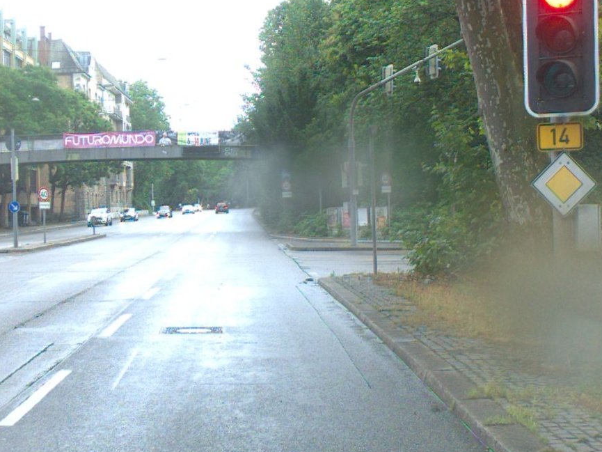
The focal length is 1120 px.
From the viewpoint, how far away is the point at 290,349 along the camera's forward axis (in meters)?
12.4

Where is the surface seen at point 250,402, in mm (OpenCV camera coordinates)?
(-412, 1349, 9060)

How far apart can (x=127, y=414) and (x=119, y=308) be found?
9245mm

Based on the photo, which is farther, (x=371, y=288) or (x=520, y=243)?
(x=520, y=243)

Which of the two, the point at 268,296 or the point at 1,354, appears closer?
the point at 1,354

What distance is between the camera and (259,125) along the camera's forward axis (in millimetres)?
64088

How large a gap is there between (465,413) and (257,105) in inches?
2501

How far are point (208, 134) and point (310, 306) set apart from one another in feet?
189

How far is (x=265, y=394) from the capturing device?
9460 mm

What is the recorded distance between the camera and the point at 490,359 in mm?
10639

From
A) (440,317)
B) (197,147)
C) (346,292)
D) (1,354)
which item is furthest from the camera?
(197,147)

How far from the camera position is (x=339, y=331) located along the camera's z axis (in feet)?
46.3

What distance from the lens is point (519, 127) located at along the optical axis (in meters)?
22.6

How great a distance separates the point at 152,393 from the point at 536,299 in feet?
26.4

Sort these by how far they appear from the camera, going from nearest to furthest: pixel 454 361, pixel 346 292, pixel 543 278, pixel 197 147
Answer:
pixel 454 361
pixel 346 292
pixel 543 278
pixel 197 147

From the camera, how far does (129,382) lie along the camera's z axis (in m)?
10.2

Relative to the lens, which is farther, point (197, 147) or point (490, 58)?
point (197, 147)

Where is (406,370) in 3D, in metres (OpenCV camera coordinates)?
(0.99, 1.31, 10.77)

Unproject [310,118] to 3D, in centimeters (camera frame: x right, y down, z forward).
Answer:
(51, -585, 6452)

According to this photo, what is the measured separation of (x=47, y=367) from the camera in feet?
36.8

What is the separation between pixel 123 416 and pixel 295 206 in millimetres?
54414

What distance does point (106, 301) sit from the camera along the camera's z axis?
19269 millimetres

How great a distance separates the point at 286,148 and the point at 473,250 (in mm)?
40407
